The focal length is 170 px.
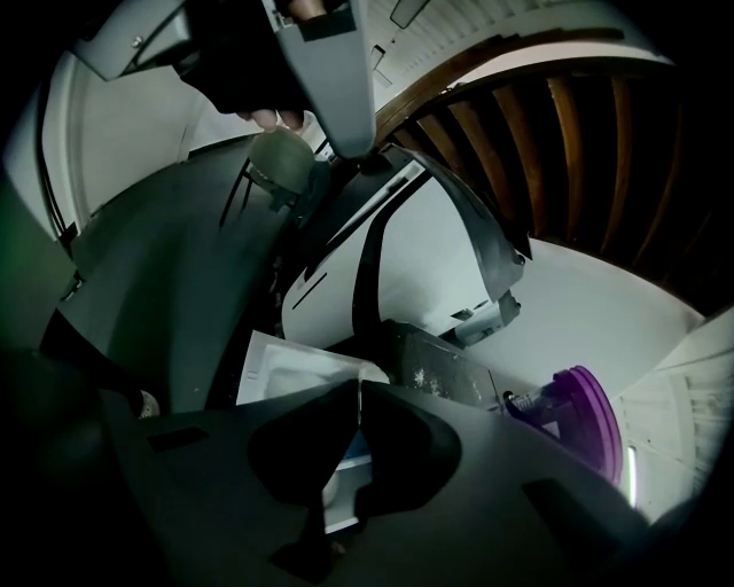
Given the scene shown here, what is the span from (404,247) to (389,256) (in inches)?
1.75

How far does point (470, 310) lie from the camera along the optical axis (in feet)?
1.561

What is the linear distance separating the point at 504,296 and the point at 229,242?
1704mm

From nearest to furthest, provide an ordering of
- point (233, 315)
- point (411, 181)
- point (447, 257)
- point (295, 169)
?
point (447, 257) < point (411, 181) < point (295, 169) < point (233, 315)

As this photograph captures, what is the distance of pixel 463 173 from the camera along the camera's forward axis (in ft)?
3.547

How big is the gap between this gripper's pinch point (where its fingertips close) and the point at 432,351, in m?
0.149

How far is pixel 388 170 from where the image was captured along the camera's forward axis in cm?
47.1

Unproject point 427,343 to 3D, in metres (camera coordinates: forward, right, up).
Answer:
(0.215, 0.085, -0.061)

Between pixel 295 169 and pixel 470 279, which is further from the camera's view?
pixel 295 169

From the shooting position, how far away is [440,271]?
1.187ft

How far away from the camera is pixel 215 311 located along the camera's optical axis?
75.0cm

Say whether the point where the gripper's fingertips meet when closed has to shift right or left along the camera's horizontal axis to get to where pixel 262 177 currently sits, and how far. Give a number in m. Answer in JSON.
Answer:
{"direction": "left", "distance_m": 0.564}

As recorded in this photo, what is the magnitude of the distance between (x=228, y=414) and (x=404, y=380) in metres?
0.132

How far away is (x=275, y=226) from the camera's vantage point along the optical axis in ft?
4.344

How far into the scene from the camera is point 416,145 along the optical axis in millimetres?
1078

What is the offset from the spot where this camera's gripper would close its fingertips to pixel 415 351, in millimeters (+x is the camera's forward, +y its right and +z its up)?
(76, 66, -7)

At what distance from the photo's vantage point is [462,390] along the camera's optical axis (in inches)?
9.04

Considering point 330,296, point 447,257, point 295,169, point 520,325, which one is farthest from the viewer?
point 520,325

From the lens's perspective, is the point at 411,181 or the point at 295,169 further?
the point at 295,169

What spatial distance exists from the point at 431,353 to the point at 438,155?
1.511m

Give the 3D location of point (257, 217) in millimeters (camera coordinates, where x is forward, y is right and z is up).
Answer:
(1228, -871, 664)

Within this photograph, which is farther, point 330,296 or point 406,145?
point 406,145

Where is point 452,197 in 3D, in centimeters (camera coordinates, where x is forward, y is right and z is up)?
(33.1, 20.0, 22.3)

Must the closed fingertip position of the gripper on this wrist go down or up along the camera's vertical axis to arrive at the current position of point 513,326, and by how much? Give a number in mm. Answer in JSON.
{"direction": "down", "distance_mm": 169}

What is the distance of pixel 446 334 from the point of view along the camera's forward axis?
95.6 centimetres

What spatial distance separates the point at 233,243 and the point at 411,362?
4.297ft

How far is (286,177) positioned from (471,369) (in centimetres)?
105.5
